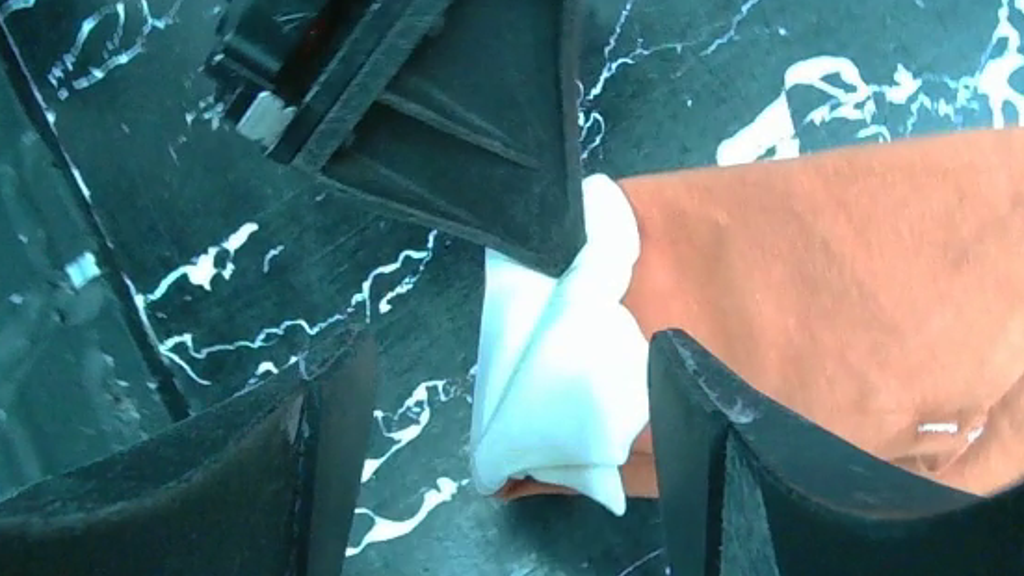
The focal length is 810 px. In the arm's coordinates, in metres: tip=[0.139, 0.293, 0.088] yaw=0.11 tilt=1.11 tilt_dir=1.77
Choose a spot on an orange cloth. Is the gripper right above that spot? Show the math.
Orange cloth: at (1015, 298)
Where the gripper would land: (554, 368)
Gap right in the image ≈ 0.116 m
Gap up in the image ≈ 0.015 m
Image right, in the arm's axes = (cos(yaw), sin(yaw)) = (cos(0.11), sin(0.11)) = (0.994, 0.110)
Image up, in the arm's axes = (-sin(yaw), cos(yaw)) = (-0.110, 0.994)
Move = gap right × image right + gap up × image up = 0.116 × (0.994, 0.110) + 0.015 × (-0.110, 0.994) = (0.114, 0.028) m
Target = tip + move = (0.139, 0.293) + (0.114, 0.028) = (0.253, 0.321) m
Distance to move = √(0.114² + 0.028²) = 0.117 m
Lined up (within 0.02 m)? 0.117 ≥ 0.02, so no
